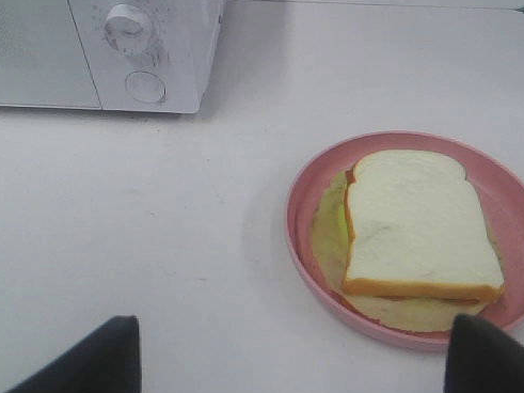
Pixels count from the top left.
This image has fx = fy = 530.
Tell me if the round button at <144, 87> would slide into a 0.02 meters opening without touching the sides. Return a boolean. false
